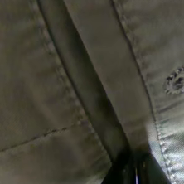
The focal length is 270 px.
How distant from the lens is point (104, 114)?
3.41 inches

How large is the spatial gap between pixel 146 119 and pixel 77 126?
0.86 inches

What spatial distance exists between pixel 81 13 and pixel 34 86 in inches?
1.02

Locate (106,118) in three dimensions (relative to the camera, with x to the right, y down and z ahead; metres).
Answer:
(0.005, 0.008, 0.087)

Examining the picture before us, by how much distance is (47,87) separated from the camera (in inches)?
3.27

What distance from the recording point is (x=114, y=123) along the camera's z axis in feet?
0.287

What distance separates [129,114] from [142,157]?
17 millimetres

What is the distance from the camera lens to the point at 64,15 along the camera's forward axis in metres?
0.076

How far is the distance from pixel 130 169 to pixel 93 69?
0.110 ft

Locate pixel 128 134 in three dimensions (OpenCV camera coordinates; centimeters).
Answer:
(1.2, 1.4, 8.9)

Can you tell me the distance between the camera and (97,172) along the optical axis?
96 mm

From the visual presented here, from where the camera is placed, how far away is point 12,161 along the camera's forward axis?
0.093 metres

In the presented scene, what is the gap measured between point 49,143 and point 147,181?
0.034m

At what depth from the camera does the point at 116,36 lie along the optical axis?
7.5 cm

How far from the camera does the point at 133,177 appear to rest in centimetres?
8.5

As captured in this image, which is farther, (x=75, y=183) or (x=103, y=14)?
(x=75, y=183)

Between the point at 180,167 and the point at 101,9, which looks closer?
the point at 101,9

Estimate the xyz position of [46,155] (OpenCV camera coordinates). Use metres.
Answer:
(-0.014, 0.020, 0.091)

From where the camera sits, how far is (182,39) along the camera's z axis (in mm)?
73

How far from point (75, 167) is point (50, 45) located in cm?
4.2

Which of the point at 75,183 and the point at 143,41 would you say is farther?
the point at 75,183
